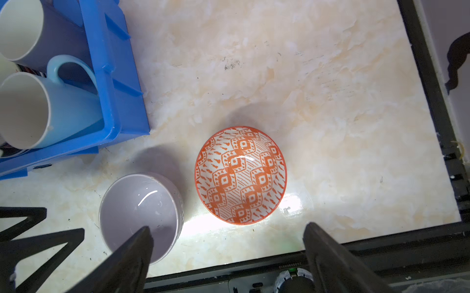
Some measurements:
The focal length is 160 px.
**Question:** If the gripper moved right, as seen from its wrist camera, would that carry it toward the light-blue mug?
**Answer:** No.

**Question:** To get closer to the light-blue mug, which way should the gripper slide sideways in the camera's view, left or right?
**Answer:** Left.

